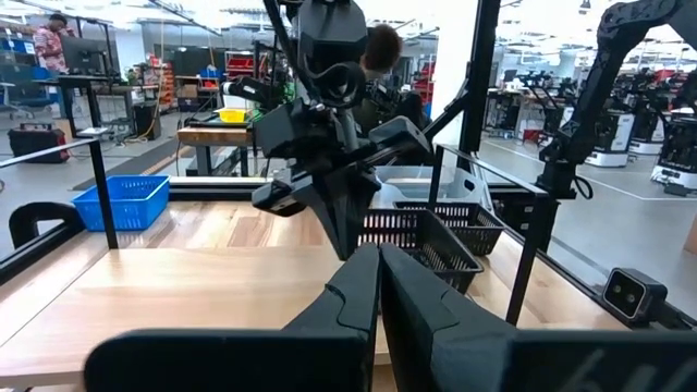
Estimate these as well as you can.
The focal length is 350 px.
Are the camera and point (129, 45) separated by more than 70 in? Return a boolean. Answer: true
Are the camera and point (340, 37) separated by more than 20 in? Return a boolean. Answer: false
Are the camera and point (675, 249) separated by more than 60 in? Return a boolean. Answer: true
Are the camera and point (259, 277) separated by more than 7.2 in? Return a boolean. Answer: true
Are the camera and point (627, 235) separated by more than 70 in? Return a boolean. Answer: true
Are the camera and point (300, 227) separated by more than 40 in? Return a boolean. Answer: false
